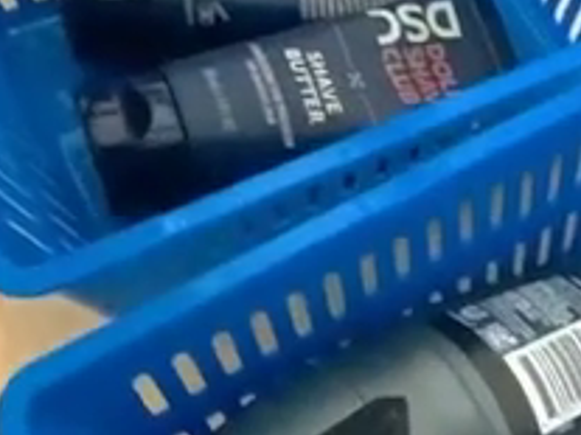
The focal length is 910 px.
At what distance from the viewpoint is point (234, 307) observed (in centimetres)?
15.2

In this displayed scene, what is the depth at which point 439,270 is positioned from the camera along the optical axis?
0.579 feet

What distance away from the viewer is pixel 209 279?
14.9 cm

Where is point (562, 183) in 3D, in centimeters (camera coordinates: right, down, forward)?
(5.4, -0.7, 17.6)

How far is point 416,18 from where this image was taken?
221 millimetres

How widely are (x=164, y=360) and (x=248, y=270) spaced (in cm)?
2.0

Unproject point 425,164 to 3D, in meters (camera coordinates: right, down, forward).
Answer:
(0.023, -0.009, 0.156)

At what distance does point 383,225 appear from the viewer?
157 mm

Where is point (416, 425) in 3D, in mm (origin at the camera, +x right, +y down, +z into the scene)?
(21, 35, 151)

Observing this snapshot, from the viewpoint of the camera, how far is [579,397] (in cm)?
15.8

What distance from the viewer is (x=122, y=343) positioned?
145mm

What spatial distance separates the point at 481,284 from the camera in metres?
0.19

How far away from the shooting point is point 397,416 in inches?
3.87
